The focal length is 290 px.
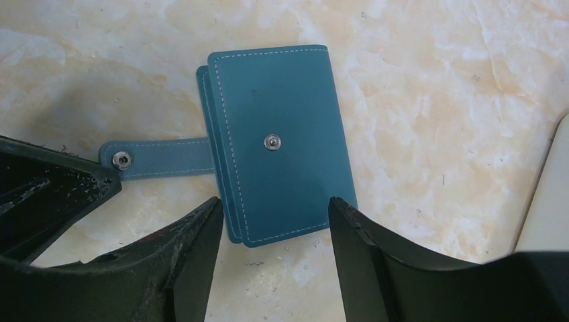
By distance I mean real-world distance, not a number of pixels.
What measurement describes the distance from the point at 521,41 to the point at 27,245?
1.112 feet

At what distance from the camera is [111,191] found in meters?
0.140

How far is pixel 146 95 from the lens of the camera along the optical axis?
16.2 cm

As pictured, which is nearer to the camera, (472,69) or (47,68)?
(47,68)

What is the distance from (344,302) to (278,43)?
149mm

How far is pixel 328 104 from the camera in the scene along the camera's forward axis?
0.166 metres

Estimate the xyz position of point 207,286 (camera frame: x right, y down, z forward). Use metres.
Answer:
(-0.031, 0.050, 0.117)

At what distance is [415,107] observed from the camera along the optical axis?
20.4 centimetres

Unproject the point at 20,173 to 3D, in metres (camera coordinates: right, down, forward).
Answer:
(-0.096, 0.004, 0.104)

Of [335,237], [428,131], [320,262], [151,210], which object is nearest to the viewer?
[335,237]

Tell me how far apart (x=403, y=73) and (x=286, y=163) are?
11.4 cm

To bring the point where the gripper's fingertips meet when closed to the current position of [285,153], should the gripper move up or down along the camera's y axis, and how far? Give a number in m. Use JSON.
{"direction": "up", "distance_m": 0.026}

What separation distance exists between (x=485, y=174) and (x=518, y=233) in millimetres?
56

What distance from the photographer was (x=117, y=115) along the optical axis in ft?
0.518

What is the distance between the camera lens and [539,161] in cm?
23.2

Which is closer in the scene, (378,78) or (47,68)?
(47,68)

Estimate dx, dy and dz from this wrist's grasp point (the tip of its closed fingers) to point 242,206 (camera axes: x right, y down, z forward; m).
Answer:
(-0.018, 0.002, 0.001)

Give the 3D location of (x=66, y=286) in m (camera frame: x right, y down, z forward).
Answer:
(-0.033, 0.019, 0.043)

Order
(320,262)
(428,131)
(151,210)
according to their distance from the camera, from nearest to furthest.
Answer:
(151,210), (320,262), (428,131)

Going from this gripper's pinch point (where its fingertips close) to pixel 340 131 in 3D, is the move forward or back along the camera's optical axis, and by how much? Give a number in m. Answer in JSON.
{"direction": "forward", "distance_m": 0.019}

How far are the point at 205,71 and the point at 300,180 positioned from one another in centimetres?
7.7

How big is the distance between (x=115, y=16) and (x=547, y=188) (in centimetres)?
31.7

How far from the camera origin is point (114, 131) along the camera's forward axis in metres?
0.157

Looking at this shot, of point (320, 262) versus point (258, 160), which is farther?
point (320, 262)

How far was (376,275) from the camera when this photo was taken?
79mm

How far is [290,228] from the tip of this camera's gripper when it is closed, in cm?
1.7

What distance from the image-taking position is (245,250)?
173 mm
